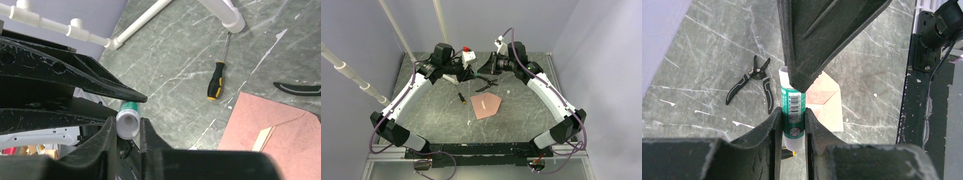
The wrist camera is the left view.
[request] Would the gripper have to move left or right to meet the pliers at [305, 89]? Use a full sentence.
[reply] The pliers at [305, 89] lies to the gripper's right.
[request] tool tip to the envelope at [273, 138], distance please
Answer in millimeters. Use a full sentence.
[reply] The envelope at [273, 138] lies roughly 327mm from the fingertips.
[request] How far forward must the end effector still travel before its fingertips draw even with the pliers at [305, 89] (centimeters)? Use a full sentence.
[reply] For the fingertips to be even with the pliers at [305, 89], the arm must advance 13.6cm.
